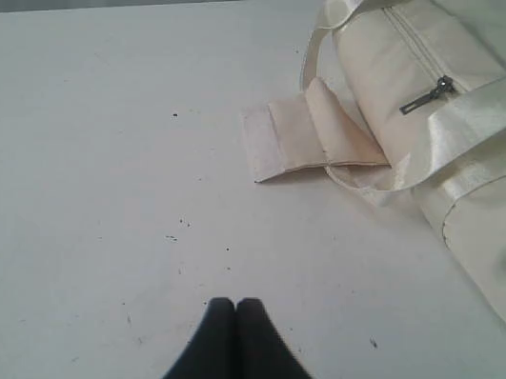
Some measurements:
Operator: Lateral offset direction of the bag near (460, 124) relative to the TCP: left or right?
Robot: Right.
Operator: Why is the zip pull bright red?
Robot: The zip pull isn't red; it is dark.
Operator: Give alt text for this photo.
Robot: A cream bag with a strap and a zip lies at the side of a pale, speckled surface, with a dark gripper at the bottom edge.
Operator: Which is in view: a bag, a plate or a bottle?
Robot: Bag
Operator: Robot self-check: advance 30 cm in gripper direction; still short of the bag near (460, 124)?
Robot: No.
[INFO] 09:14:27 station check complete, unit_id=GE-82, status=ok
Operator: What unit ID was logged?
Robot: GE-82
